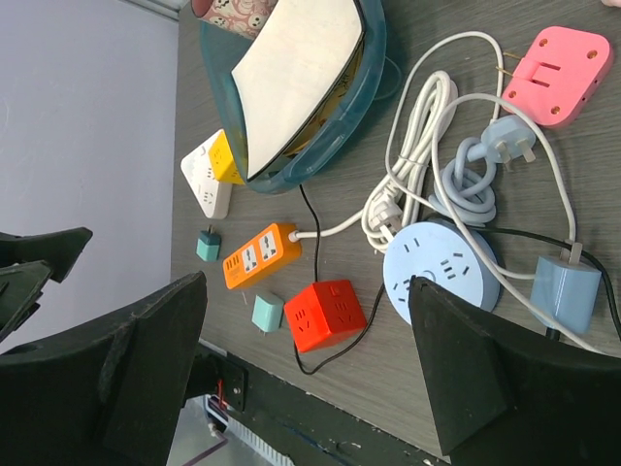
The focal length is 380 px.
how far is the teal plug at (268, 305) away from the gripper tips
(A) 38.3 cm
(B) 22.7 cm
Answer: (A) 38.3 cm
What lateral offset separates the pink adapter at (566, 63) from the gripper's fingertips?
(A) right 18.4 cm
(B) left 18.4 cm
Answer: (A) right 18.4 cm
Forward gap along the gripper's axis between gripper tips and the pink adapter at (566, 63)?
(A) 32.3 cm
(B) 18.5 cm
Answer: (B) 18.5 cm
